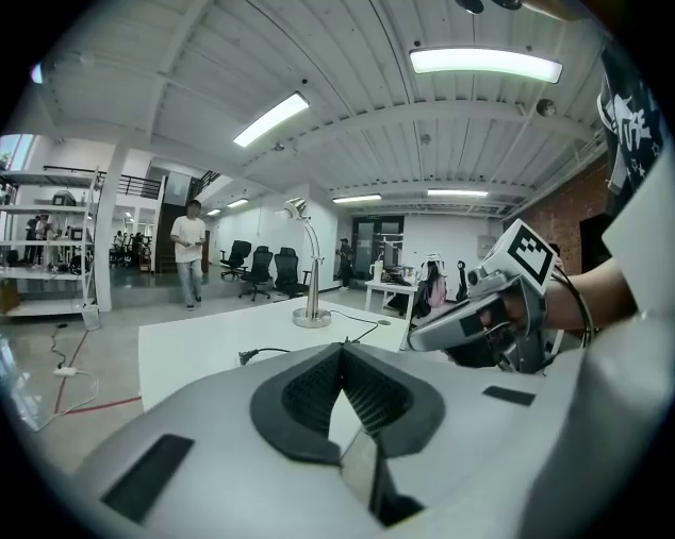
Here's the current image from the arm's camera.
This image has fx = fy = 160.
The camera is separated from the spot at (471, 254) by 386.5 centimetres.
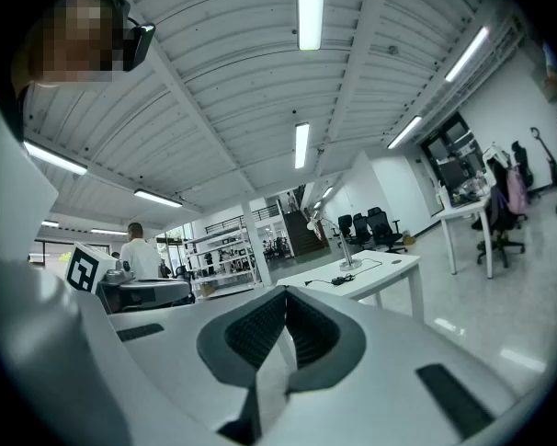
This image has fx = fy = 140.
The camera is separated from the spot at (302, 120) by 200.9 centimetres.
